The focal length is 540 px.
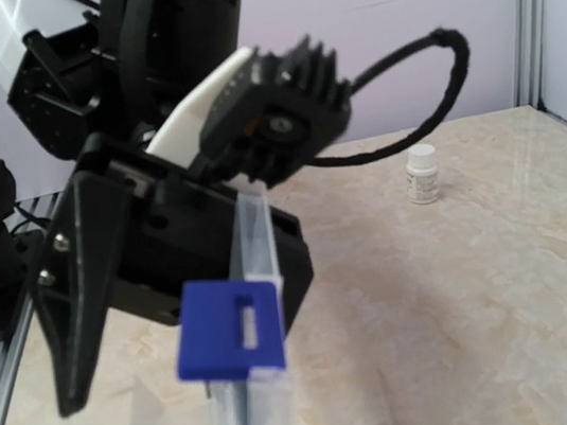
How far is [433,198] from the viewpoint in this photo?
0.58 m

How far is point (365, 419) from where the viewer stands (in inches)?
13.97

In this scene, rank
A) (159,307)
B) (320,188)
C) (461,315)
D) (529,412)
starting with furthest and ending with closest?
(320,188) > (461,315) > (529,412) > (159,307)

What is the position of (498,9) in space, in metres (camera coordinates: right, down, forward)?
(0.331, -0.311, 0.769)

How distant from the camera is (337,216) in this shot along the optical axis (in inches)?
23.10

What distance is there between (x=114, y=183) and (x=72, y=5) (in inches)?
7.25

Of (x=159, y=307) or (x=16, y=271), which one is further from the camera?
(x=16, y=271)

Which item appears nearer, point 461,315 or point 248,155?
point 248,155

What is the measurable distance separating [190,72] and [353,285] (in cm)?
29.0

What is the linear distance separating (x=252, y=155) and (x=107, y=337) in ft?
1.14

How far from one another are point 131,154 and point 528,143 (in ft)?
2.01

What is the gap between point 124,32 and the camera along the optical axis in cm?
22.5

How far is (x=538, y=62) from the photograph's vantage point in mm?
797

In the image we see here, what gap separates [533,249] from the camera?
0.48 metres

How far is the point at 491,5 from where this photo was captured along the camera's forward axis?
0.76 m

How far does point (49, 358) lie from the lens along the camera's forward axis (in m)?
0.45

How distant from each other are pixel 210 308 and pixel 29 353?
42.8 cm

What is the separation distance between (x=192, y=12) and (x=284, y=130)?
0.10 meters

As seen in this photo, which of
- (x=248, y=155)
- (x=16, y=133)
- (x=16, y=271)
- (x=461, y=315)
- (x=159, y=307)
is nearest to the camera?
(x=248, y=155)

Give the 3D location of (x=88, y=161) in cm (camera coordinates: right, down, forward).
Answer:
(-7.3, -1.9, 19.5)

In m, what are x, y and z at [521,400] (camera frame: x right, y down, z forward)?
(0.165, 0.130, 0.346)

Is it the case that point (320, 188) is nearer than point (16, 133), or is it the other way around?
point (320, 188)

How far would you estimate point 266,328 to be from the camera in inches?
3.92
